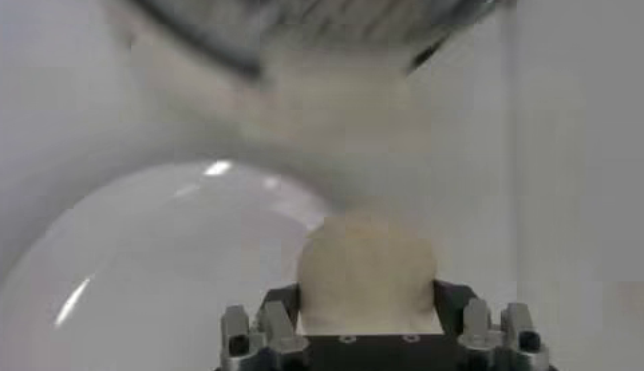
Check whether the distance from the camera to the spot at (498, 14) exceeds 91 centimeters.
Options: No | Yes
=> No
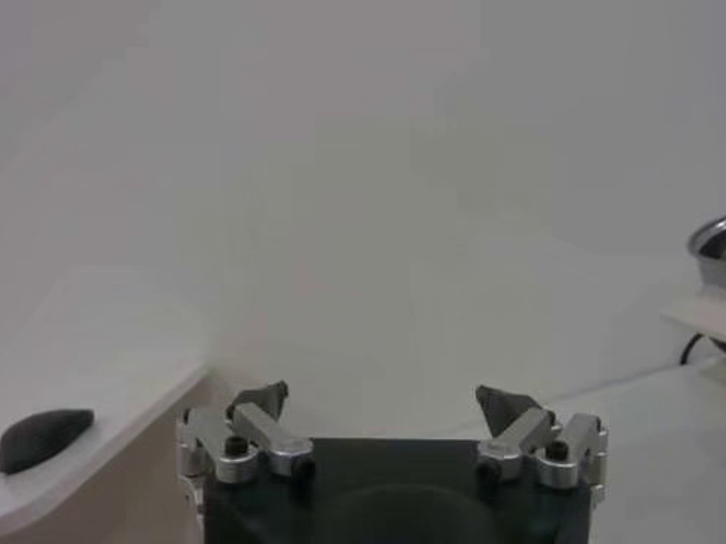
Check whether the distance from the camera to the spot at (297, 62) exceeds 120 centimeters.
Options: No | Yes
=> No
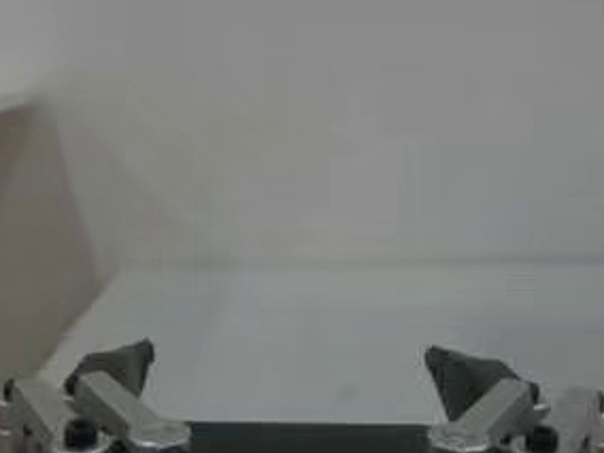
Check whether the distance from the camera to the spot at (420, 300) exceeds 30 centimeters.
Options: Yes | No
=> Yes
